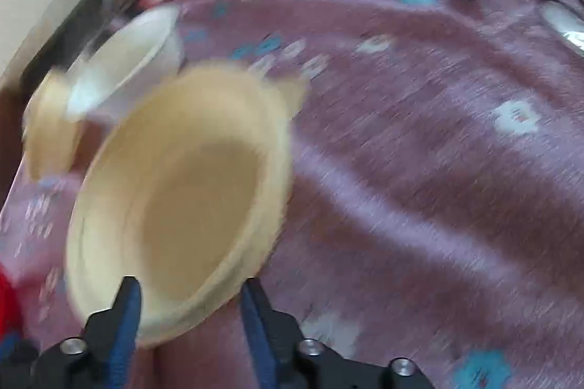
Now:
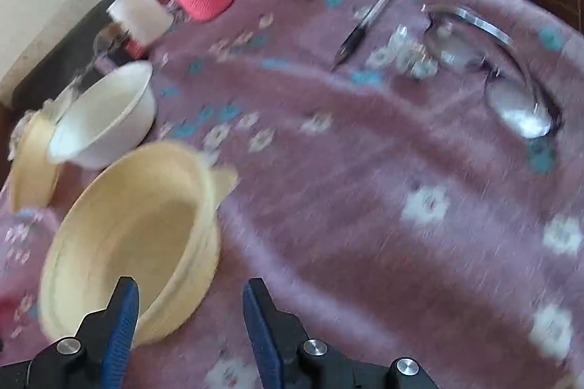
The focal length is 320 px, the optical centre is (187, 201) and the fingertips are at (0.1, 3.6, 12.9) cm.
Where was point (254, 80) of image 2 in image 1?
[291, 12]
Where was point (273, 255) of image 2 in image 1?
[357, 185]
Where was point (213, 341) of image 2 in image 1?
[294, 297]
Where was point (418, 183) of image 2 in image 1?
[502, 97]
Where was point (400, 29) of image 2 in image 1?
out of view
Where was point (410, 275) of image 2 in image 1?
[520, 192]
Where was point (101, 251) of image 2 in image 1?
[133, 211]
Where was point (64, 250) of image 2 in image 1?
[89, 215]
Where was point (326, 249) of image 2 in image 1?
[420, 171]
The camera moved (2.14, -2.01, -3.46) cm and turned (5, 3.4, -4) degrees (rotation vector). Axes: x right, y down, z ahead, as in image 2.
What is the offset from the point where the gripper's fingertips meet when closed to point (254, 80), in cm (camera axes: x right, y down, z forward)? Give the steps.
Same point in image 1: (291, 12)
Lens distortion: too large to triangulate
Depth by eye ≈ 26.9 cm
Right of the camera ≈ 6.0 cm
Down from the camera ≈ -10.8 cm
From the fingertips = (right, down, depth) - fingertips = (6.0, -10.8, 26.9) - (0.1, 3.6, 12.9) = (5.9, -14.4, 14.0) cm
Between the fingers? no
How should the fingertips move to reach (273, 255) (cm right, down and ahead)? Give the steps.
Same point in image 1: (357, 185)
Lens distortion: too large to triangulate
Depth by eye ≈ 16.7 cm
Right of the camera = (x - centre x) * depth / focal length = (273 - 187) * 16.7 / 320 = 4.5 cm
Down from the camera = (y - centre y) * depth / focal length = (255 - 201) * 16.7 / 320 = 2.8 cm
From the fingertips = (right, down, depth) - fingertips = (4.5, 2.8, 16.7) - (0.1, 3.6, 12.9) = (4.4, -0.8, 3.8) cm
Between the fingers? no
